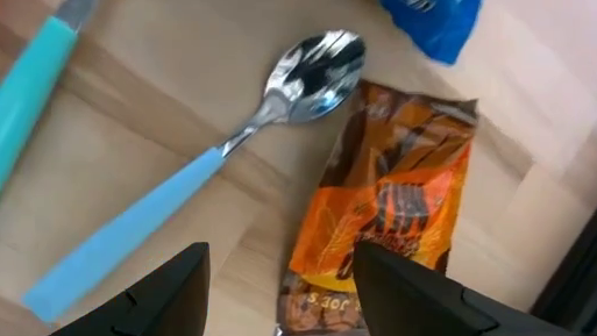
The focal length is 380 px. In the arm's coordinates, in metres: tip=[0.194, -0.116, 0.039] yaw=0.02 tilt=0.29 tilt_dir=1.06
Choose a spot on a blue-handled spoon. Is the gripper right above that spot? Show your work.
Blue-handled spoon: pixel (199, 165)
Going straight down, the gripper lands at: (260, 228)
Gap right in the image ≈ -0.024 m
Gap up in the image ≈ 0.026 m
Image right, in the arm's axes = (cos(yaw), sin(yaw)) = (cos(0.02), sin(0.02)) = (1.000, 0.020)
Image up, in the arm's axes = (-sin(yaw), cos(yaw)) = (-0.020, 1.000)
Move = gap right * image right + gap up * image up = -0.024 * (1.000, 0.020) + 0.026 * (-0.020, 1.000) = (-0.025, 0.026) m
Goal = tip + move = (0.194, -0.116) + (-0.025, 0.026) = (0.169, -0.090) m
Distance to move = sqrt((-0.025)^2 + 0.026^2) = 0.036 m
Lined up (within 0.02 m)? 0.036 >= 0.02, so no
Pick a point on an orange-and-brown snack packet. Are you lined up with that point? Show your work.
Orange-and-brown snack packet: pixel (384, 224)
Going straight down, the gripper lands at: (260, 228)
Gap right in the image ≈ 0.048 m
Gap up in the image ≈ 0.003 m
Image right, in the arm's axes = (cos(yaw), sin(yaw)) = (cos(0.02), sin(0.02)) = (1.000, 0.020)
Image up, in the arm's axes = (-sin(yaw), cos(yaw)) = (-0.020, 1.000)
Move = gap right * image right + gap up * image up = 0.048 * (1.000, 0.020) + 0.003 * (-0.020, 1.000) = (0.048, 0.004) m
Goal = tip + move = (0.194, -0.116) + (0.048, 0.004) = (0.242, -0.112) m
Distance to move = sqrt(0.048^2 + 0.004^2) = 0.048 m
Lined up (within 0.02 m)? 0.048 >= 0.02, so no
